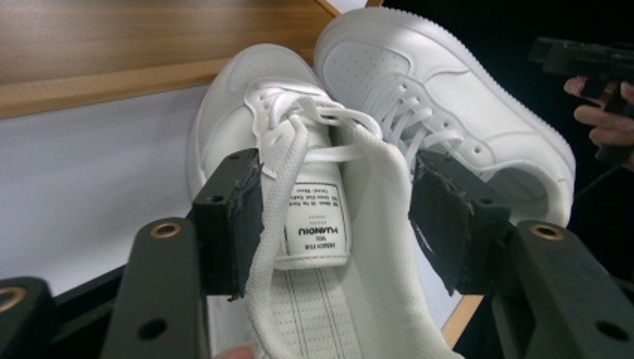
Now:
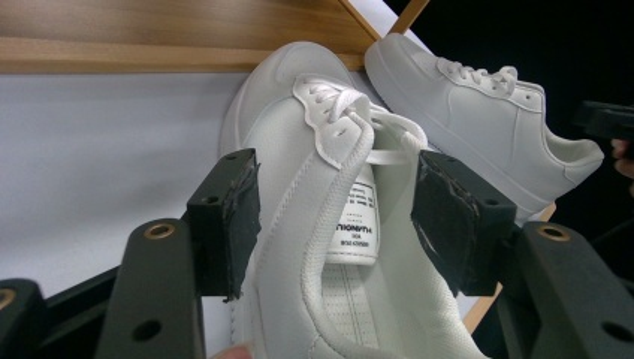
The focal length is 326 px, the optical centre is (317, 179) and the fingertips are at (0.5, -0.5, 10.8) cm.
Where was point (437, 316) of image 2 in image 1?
[407, 311]
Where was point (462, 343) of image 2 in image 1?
[429, 336]
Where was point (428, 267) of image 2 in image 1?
[394, 262]
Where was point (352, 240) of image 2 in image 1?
[316, 243]
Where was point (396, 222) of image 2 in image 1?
[364, 218]
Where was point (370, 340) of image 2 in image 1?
[349, 340]
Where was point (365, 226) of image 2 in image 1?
[330, 227]
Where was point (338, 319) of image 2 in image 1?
[314, 323]
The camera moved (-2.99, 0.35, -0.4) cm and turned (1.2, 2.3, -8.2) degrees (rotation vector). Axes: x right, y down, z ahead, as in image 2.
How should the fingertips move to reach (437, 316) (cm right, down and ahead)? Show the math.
Match in image 1: (407, 311)
Lens distortion: small
Corrected for the turn = (407, 311) rotated by (-1.2, -2.3, 8.2) degrees = (374, 328)
Parallax in x = 374 − 437 = -63 px
Pixels from centre = 374 − 317 = 57 px
Depth = (focal length × move right − pixels from centre × move ahead) / parallax = (326 × (-2.99) − 57 × (-0.4)) / (-63) = (-974.74 − (-22.8)) / (-63) = -951.94 / (-63) = 15.1 cm
Right of the camera = (x − centre x) × depth / focal length = (437 − 317) × 15.1 / 326 = 5.6 cm
Down from the camera = (y − centre y) × depth / focal length = (316 − 179) × 15.1 / 326 = 6.3 cm
Offset = (right, down, depth) − fingertips = (5.6, 6.3, 15.1) − (0.5, -0.5, 10.8) = (5.1, 6.8, 4.3) cm
Between the fingers? no
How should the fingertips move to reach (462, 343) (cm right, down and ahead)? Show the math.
Match in image 1: (429, 336)
Lens distortion: small
Corrected for the turn = (429, 336) rotated by (-1.2, -2.3, 8.2) degrees = (392, 356)
Parallax in x = 392 − 462 = -70 px
Pixels from centre = 392 − 317 = 75 px
Depth = (focal length × move right − pixels from centre × move ahead) / parallax = (326 × (-2.99) − 75 × (-0.4)) / (-70) = (-974.74 − (-30)) / (-70) = -944.74 / (-70) = 13.5 cm
Right of the camera = (x − centre x) × depth / focal length = (462 − 317) × 13.5 / 326 = 6.0 cm
Down from the camera = (y − centre y) × depth / focal length = (343 − 179) × 13.5 / 326 = 6.8 cm
Offset = (right, down, depth) − fingertips = (6.0, 6.8, 13.5) − (0.5, -0.5, 10.8) = (5.5, 7.3, 2.7) cm
Between the fingers? no
